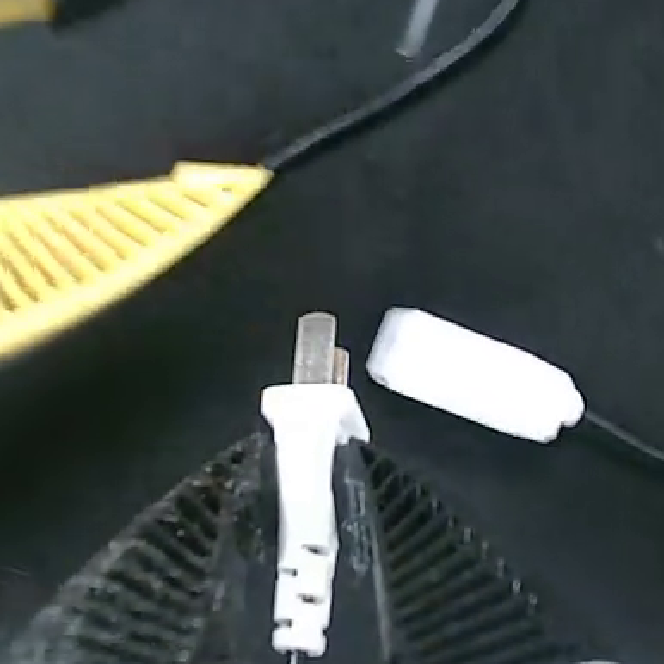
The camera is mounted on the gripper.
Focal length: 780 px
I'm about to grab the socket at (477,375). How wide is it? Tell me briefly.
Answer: Measured across, the socket at (477,375) comes to 2.1 centimeters.
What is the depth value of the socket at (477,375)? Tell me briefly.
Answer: The distance from the camera to the socket at (477,375) is 19.3 centimeters.
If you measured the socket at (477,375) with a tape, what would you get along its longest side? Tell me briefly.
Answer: At its longest, the socket at (477,375) measures roughly 5.7 centimeters.
